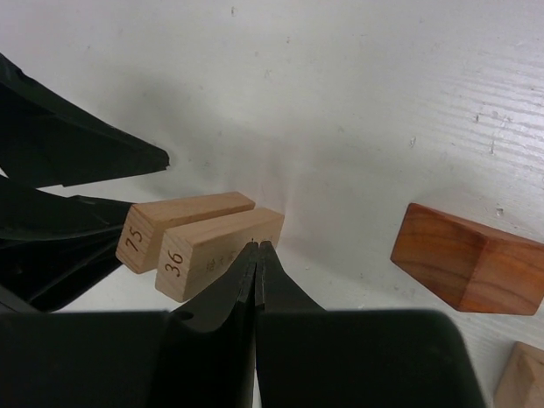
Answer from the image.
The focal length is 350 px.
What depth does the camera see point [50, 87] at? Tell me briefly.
Roughly 0.267 m.
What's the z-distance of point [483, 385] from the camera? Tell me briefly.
Around 0.149 m.
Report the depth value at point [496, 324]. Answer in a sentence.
It's about 0.145 m away.
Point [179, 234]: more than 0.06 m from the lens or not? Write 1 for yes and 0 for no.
1
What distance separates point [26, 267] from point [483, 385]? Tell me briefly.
Just about 0.198 m.
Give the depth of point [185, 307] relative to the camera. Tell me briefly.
Somewhere near 0.080 m.
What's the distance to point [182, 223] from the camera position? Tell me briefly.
0.139 m, roughly.
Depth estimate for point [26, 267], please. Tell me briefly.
Around 0.137 m.
